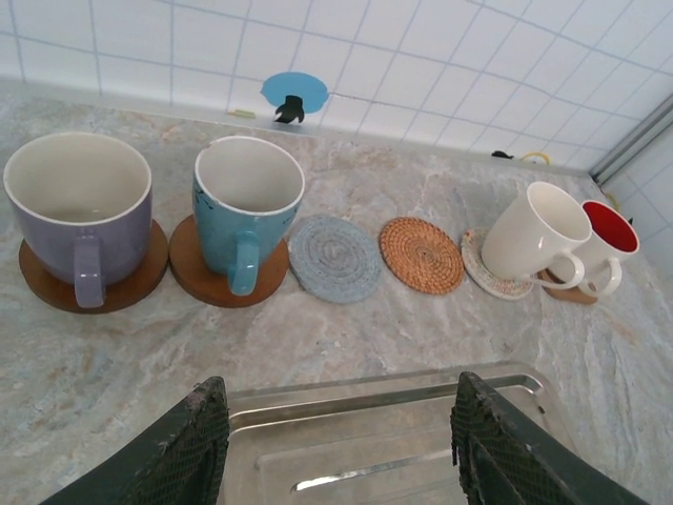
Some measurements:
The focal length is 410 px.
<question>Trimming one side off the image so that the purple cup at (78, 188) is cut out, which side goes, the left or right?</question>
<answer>left</answer>
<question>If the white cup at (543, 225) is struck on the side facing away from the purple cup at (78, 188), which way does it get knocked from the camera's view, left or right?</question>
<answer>left</answer>
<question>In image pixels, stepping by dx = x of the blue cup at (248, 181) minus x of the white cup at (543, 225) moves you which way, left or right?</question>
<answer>left</answer>
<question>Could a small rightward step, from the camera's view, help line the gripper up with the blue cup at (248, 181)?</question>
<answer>no</answer>
